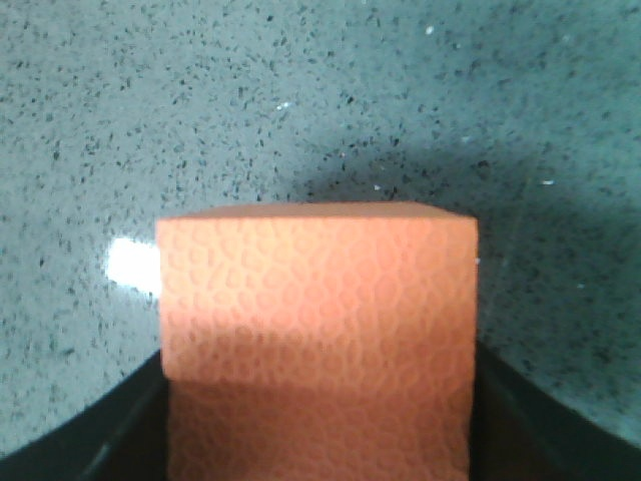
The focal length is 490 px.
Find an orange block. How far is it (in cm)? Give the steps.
Pixel: (318, 321)
Endpoints: (162, 341), (474, 341)
Size in the image = 474 − 162 = 312 px
True size ≈ 5.9 cm
Distance = focal length × true size ÷ size in the image = 490 × 5.9 ÷ 312 = 9.3 cm
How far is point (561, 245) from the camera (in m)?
0.180
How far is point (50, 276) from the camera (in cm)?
20.0
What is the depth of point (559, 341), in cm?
18.2
